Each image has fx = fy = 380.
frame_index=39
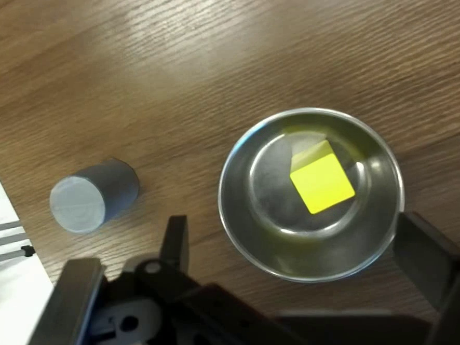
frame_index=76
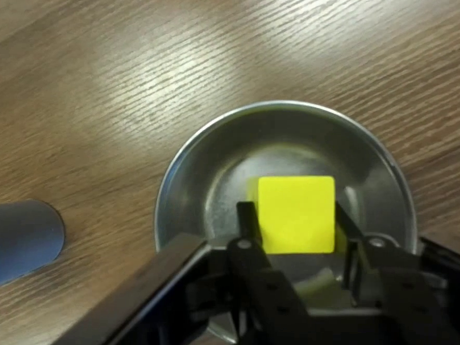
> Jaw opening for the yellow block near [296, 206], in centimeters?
3.2 cm.
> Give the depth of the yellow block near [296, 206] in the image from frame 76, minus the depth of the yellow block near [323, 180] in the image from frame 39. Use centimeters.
-8.4 cm.
